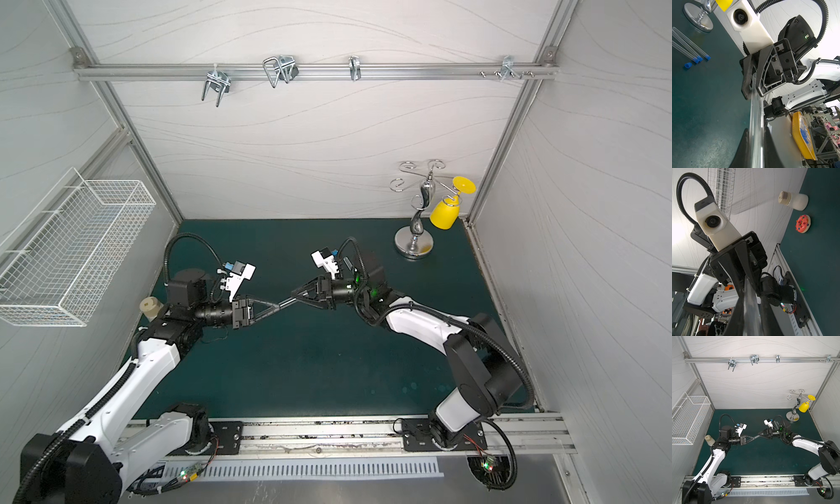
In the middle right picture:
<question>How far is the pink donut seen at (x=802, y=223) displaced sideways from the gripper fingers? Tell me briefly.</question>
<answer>7.5 in right.</answer>
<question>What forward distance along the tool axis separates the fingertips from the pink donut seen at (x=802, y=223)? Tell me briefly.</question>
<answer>13.4 in or so.</answer>
